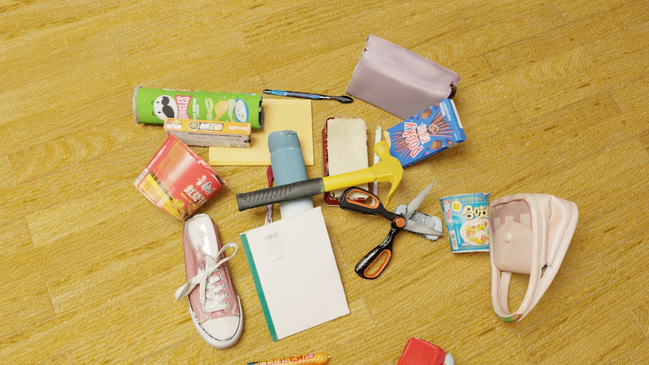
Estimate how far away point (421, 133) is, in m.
0.896
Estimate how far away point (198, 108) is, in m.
0.850
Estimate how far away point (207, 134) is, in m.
0.858
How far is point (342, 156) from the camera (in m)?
0.867
